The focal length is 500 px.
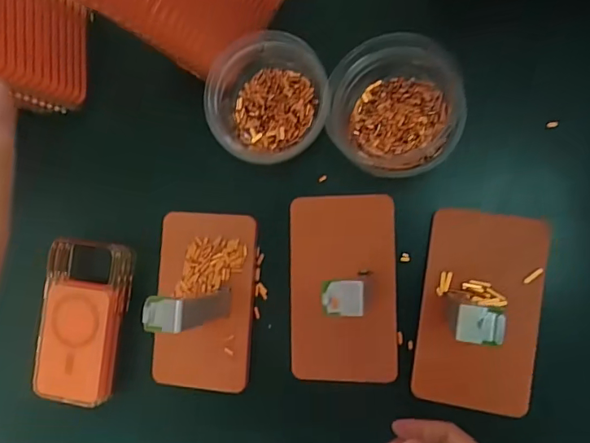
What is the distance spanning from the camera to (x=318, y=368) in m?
0.467

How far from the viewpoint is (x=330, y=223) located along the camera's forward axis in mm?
475

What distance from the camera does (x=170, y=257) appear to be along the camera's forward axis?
19.73 inches

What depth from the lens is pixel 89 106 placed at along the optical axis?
1.769 ft

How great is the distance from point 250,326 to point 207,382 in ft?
0.223

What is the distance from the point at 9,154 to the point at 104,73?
377mm

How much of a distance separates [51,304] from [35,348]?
4.7 centimetres

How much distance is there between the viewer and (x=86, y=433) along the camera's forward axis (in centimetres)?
50.5

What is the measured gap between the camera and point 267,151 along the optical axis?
471 mm

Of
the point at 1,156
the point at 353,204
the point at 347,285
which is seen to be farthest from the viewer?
the point at 353,204

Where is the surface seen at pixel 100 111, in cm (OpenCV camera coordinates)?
(-21.3, -12.0, 54.4)

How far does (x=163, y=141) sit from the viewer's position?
566mm

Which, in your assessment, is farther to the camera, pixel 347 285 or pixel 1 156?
pixel 347 285

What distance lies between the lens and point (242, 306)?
1.592 feet

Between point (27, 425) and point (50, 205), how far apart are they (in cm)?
22.3

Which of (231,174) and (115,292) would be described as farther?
(231,174)

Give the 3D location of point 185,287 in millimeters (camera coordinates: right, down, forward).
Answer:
(-109, 65, 492)

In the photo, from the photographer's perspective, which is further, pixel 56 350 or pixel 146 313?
pixel 56 350

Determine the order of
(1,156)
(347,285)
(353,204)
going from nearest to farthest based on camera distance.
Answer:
1. (1,156)
2. (347,285)
3. (353,204)

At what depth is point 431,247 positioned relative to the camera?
1.486 feet

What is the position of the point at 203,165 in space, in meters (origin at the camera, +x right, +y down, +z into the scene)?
(-0.106, -0.064, 0.572)

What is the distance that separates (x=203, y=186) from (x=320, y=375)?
0.819ft

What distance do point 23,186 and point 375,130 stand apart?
1.195 feet
